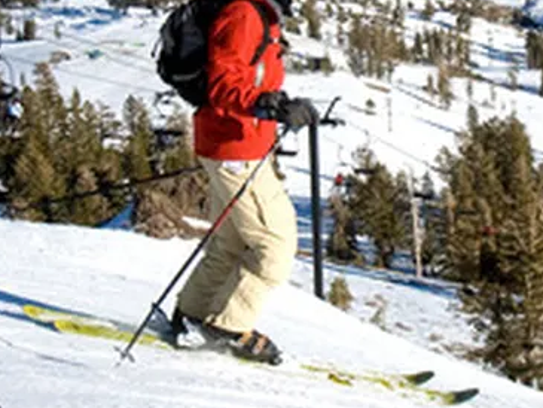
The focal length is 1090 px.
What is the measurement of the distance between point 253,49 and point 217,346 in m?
2.47

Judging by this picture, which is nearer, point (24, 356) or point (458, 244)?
point (24, 356)

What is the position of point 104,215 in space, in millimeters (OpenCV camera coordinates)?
(-8789, 535, 58673)

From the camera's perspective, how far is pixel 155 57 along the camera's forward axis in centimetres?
804

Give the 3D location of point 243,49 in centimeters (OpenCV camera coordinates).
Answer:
(-19, -104, 729)

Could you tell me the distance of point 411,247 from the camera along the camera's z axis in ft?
233

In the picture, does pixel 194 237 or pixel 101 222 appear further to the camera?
pixel 101 222

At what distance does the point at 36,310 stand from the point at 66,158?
196 feet

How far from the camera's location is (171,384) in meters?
7.46

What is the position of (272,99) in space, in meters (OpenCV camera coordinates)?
(0.01, -0.71, 7.38)

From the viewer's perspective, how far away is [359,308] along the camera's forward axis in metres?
37.9

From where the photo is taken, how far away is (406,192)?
74.4 metres

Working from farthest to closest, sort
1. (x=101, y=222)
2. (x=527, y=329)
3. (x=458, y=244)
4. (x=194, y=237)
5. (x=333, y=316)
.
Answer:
(x=101, y=222) > (x=458, y=244) > (x=527, y=329) > (x=194, y=237) > (x=333, y=316)

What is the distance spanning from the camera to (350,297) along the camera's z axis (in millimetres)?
38423

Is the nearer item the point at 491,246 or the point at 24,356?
the point at 24,356

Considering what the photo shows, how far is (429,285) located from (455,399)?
41817 mm

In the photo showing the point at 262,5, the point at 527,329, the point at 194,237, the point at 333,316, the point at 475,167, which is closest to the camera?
the point at 262,5

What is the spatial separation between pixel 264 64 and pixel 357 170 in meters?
67.1

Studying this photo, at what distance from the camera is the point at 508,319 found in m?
29.6

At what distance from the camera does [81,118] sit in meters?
75.6

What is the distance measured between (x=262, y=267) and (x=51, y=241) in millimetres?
7780

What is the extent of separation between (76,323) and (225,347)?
158cm

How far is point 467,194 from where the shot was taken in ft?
200
